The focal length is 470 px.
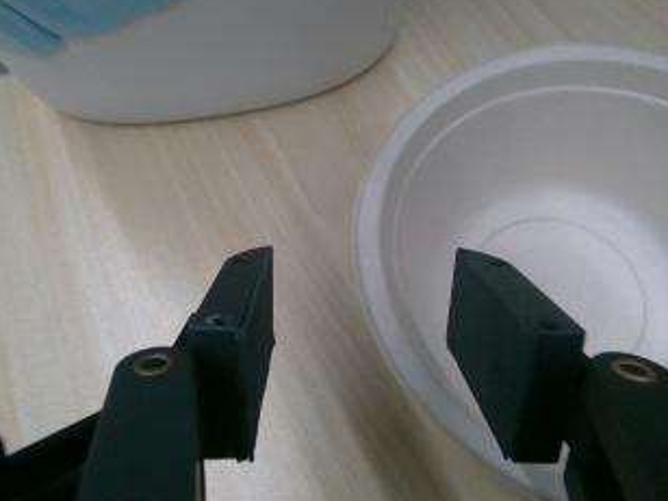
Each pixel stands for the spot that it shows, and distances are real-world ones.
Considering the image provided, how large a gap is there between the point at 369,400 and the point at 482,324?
7.4cm

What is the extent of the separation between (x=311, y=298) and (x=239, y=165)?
6.4 cm

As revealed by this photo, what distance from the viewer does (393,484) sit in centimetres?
14.1

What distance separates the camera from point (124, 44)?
0.512 ft

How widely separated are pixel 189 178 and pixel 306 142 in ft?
0.164

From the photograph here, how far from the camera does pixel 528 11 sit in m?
0.219

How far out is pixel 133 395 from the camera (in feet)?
0.198

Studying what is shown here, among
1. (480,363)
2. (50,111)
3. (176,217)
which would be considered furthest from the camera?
(50,111)

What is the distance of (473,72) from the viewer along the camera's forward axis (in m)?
0.148

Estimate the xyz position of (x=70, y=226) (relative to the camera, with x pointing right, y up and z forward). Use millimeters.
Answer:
(-105, 9, 182)

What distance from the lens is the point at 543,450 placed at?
7.6 cm

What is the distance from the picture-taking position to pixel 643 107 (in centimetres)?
15.0

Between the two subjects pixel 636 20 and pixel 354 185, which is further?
pixel 636 20

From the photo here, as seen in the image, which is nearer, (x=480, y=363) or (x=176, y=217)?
(x=480, y=363)

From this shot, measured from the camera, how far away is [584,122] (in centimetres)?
15.8

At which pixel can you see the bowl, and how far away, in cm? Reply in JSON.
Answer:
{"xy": [593, 207], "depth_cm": 17.1}

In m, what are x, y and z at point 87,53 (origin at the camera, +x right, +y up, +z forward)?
(-0.085, 0.068, 0.158)
